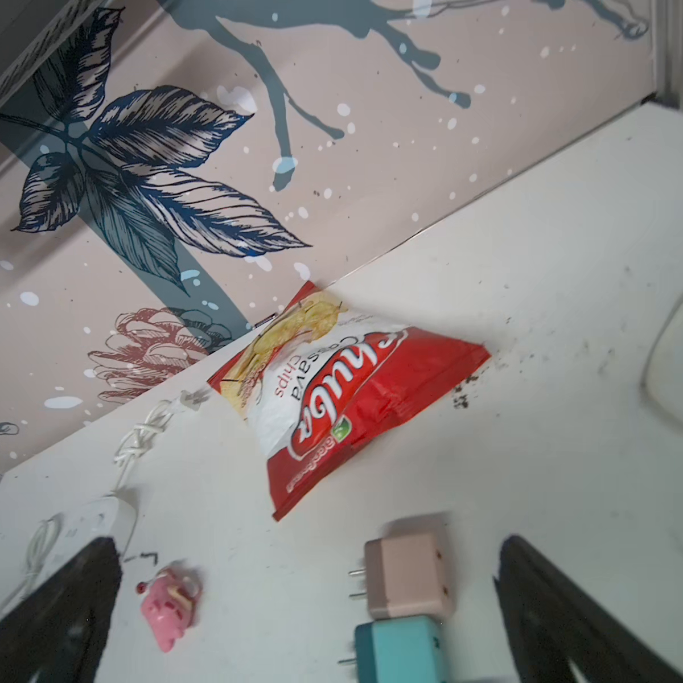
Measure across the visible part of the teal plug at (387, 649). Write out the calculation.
Actual span ~ 4.7 cm
Edges: (355, 649), (443, 649)
Span in pixels = 443 - 355 = 88 px
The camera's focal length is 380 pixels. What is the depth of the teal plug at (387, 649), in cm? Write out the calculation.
Depth = focal length * actual span / span in pixels = 380 * 4.7 / 88 = 20.3 cm
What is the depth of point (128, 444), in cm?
54.6
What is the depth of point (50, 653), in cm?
7.2
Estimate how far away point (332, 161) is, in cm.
46.2
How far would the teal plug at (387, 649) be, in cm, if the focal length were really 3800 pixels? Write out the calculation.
Depth = focal length * actual span / span in pixels = 3800 * 4.7 / 88 = 203.0 cm
